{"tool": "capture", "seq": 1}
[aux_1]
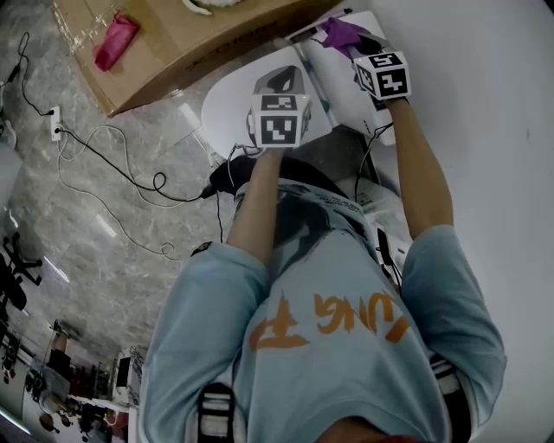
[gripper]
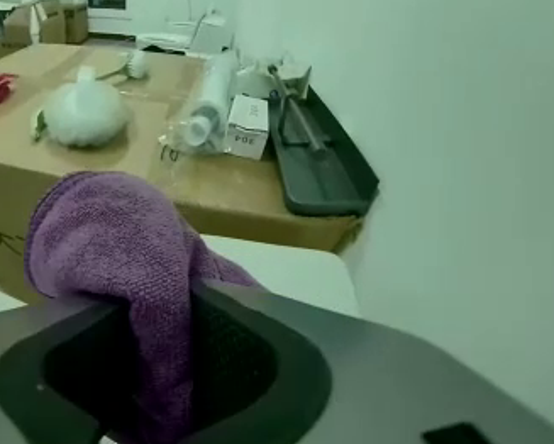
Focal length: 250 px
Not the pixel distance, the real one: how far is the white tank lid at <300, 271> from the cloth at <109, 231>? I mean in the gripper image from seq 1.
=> 118 millimeters
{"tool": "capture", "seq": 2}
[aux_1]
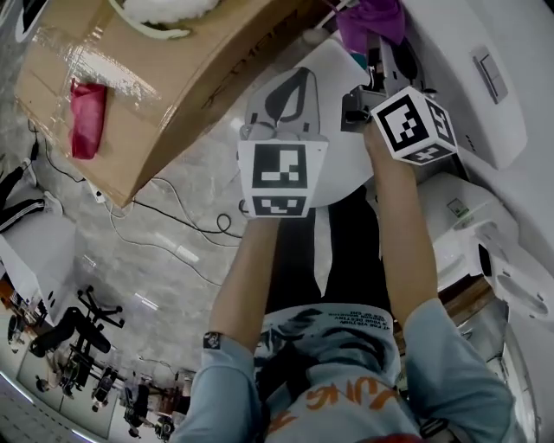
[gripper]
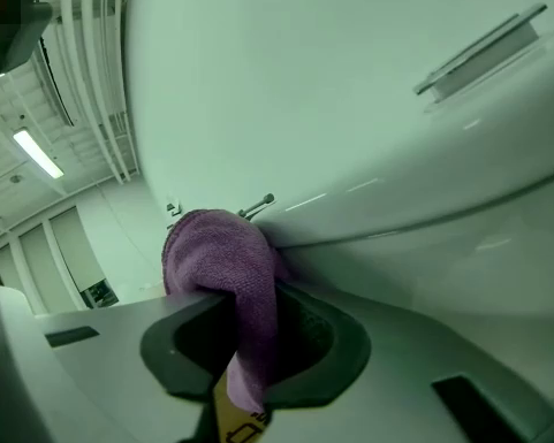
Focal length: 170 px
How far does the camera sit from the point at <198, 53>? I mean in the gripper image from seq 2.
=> 331 millimeters
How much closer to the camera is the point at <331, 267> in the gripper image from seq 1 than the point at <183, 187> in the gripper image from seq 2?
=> 805 millimeters
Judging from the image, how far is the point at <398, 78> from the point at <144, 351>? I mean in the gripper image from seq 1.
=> 336 millimeters
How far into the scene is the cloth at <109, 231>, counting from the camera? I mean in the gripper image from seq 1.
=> 83 millimeters
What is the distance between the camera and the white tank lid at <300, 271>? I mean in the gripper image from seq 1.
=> 170 millimeters
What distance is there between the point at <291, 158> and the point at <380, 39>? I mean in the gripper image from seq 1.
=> 199 millimeters
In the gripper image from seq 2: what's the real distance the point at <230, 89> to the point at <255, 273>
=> 445 millimeters
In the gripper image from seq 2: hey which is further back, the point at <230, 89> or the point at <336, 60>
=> the point at <230, 89>
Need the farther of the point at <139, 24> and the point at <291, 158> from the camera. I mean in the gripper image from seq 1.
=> the point at <139, 24>
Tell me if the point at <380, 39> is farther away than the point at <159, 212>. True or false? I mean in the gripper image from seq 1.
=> true
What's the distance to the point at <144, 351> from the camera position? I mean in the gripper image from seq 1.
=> 87 millimeters
